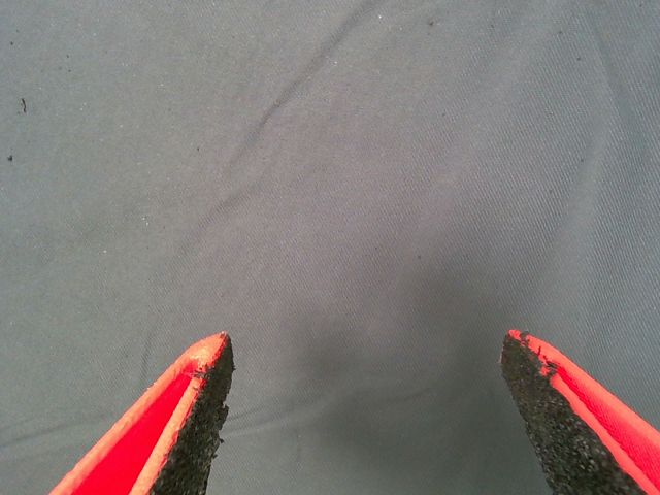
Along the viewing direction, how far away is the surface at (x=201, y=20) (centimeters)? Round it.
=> The camera is 16 cm from the surface at (x=201, y=20).
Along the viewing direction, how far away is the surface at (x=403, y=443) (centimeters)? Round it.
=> The camera is 17 cm from the surface at (x=403, y=443).
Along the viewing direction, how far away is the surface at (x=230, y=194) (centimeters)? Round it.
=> The camera is 16 cm from the surface at (x=230, y=194).
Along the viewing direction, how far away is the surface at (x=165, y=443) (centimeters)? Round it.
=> The camera is 7 cm from the surface at (x=165, y=443).
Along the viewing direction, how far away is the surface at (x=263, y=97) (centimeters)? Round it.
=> The camera is 16 cm from the surface at (x=263, y=97).
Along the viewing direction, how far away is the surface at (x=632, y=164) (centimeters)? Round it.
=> The camera is 16 cm from the surface at (x=632, y=164).
